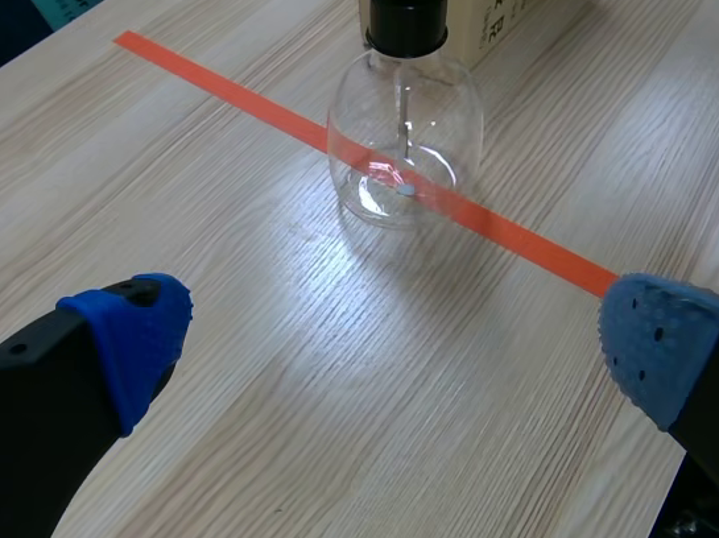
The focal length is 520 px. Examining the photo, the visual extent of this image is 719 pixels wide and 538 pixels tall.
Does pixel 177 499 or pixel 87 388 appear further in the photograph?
pixel 177 499

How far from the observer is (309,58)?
0.43 metres

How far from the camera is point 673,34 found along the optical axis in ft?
1.37

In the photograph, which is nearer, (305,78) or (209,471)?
(209,471)

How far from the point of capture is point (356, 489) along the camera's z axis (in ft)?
0.85

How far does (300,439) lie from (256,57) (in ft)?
1.05

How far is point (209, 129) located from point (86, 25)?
207 mm

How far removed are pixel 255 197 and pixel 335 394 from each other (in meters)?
0.15

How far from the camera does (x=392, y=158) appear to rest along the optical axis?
0.29 metres

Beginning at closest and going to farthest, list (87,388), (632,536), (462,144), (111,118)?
1. (87,388)
2. (632,536)
3. (462,144)
4. (111,118)

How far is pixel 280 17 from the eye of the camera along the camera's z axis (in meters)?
0.47

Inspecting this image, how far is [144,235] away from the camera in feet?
1.14

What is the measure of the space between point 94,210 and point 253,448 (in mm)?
210

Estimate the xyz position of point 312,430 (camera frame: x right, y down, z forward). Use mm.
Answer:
(-25, 86, 275)

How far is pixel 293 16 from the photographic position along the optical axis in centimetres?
46.4

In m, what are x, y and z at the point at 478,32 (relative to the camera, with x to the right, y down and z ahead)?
(0.088, -0.176, 0.386)

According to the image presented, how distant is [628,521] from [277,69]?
0.39 m

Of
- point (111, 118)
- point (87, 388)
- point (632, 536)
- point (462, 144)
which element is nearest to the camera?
point (87, 388)

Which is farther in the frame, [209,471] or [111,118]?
[111,118]

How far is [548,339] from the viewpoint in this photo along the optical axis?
0.956 ft

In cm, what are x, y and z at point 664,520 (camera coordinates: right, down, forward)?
(14.6, 12.1, 24.6)

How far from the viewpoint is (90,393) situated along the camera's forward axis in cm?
8.3

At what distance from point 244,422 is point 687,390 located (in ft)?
0.77
